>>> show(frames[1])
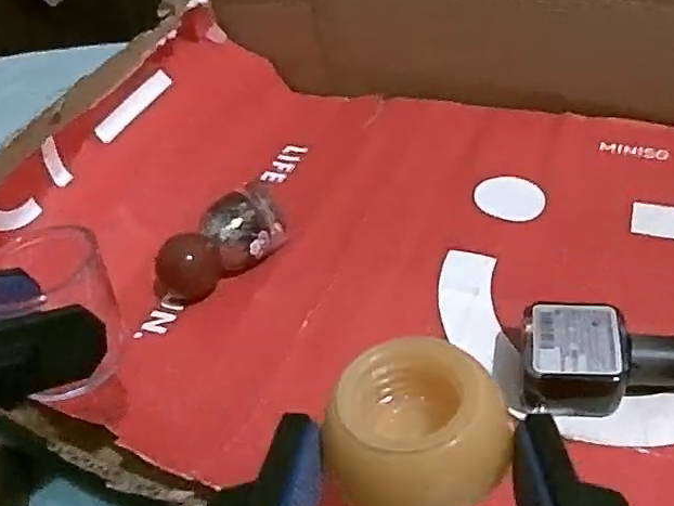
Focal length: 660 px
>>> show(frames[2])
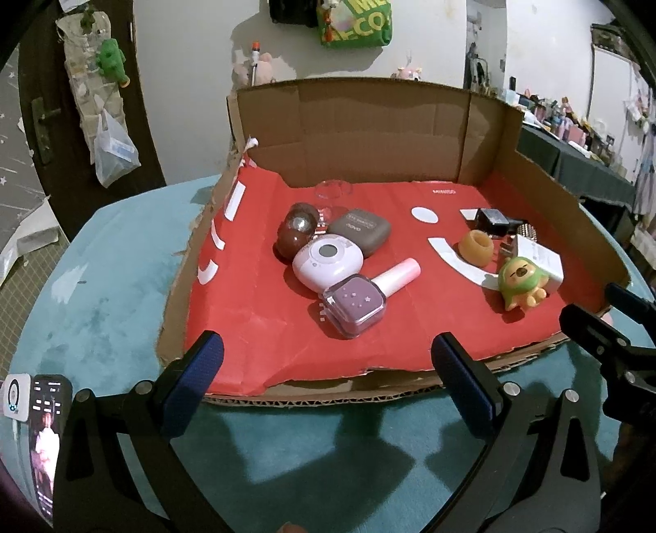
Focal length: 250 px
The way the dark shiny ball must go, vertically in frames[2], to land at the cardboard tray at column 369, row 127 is up.
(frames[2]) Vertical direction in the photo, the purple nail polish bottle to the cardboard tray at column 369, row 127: up.
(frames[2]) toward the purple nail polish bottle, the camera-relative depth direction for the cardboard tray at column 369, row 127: closer
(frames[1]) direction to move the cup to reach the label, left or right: right
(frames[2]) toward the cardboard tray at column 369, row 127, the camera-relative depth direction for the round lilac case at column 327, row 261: farther
